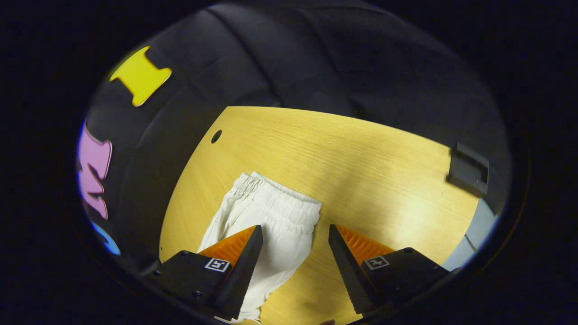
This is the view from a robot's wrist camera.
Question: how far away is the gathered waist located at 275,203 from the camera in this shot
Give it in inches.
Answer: 7.1 inches

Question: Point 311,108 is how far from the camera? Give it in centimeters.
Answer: 59.1 centimeters

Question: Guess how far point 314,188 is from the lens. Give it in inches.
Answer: 7.1 inches

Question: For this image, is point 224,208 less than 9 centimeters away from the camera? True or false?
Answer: false

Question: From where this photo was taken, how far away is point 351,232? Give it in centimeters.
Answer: 11.1 centimeters

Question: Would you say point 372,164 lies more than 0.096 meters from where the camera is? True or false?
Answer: true

